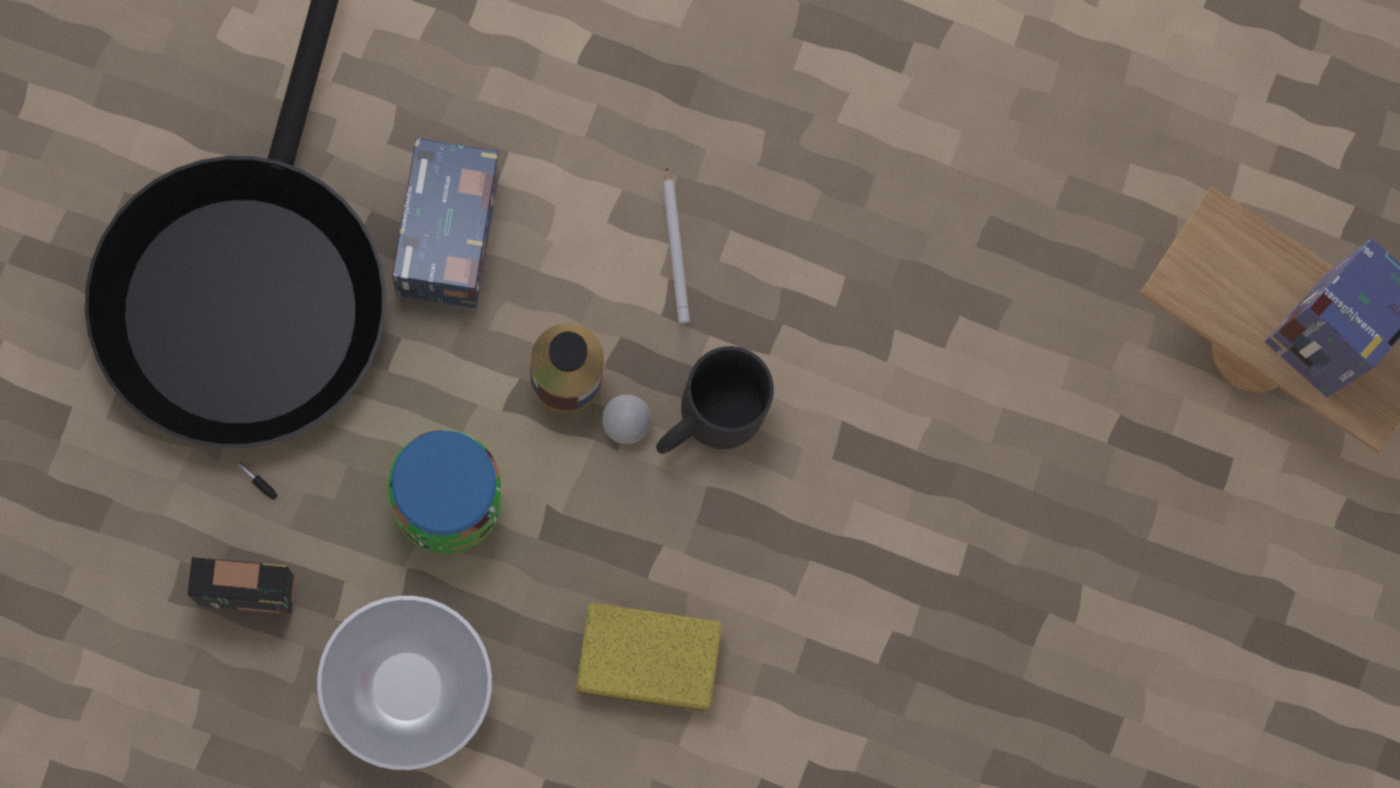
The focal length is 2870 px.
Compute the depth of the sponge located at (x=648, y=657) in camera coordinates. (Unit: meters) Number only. 2.28
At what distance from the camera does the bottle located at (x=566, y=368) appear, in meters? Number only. 2.23
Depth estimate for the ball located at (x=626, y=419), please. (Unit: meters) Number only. 2.31
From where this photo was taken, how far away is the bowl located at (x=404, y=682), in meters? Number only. 2.30
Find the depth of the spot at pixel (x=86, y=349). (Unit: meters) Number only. 2.33
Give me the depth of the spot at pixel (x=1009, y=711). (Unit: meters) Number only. 2.33
